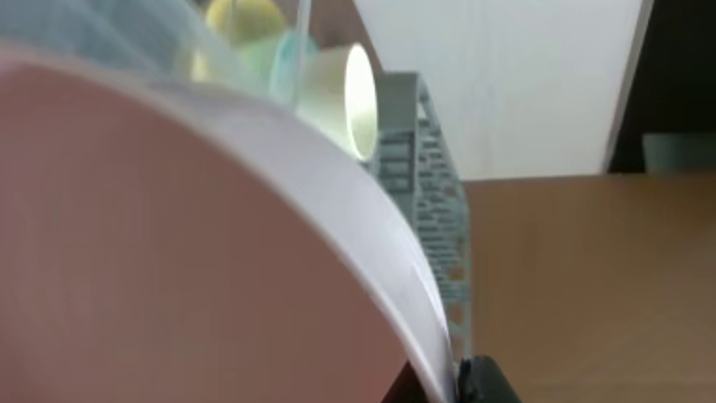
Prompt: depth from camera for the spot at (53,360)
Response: 13.8 cm.

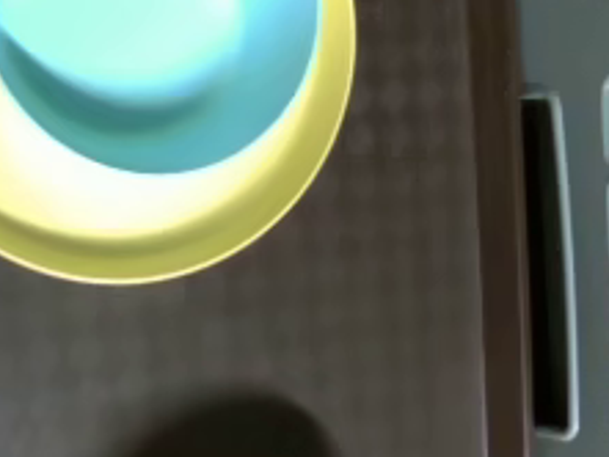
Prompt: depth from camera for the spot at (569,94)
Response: 38.5 cm.

